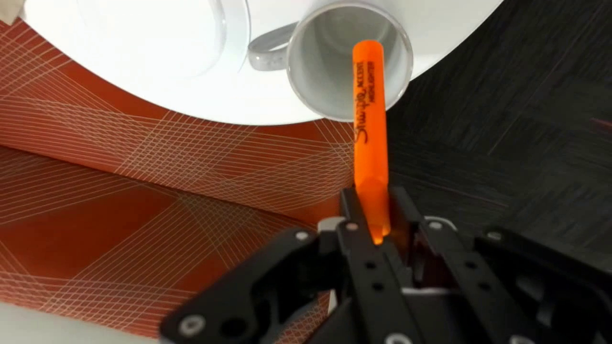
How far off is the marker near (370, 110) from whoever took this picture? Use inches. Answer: 7.1 in from the camera.
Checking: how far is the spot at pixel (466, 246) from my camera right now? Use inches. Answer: Approximately 4.6 in.
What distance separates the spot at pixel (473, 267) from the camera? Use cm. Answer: I'd say 9.7 cm.
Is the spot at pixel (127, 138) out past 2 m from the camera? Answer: no
